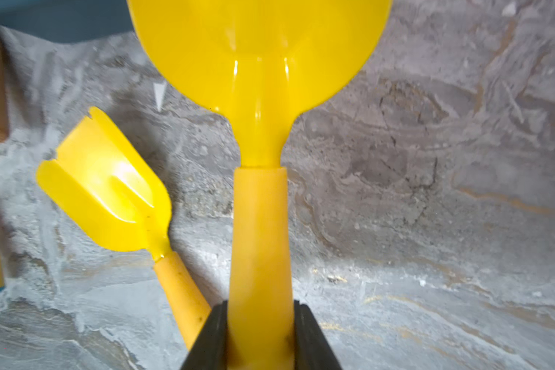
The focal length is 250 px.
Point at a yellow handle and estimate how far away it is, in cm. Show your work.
Pixel: (260, 303)
Opposite edges: (229, 284), (291, 284)
Size in the image = 291 - 229 = 62 px
Actual size ≈ 1.7 cm
Distance from the camera = focal length · actual size / size in the image = 250 · 1.7 / 62 = 6.9 cm
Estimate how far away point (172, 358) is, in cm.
18.8
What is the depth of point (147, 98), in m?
0.18
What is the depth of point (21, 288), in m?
0.21
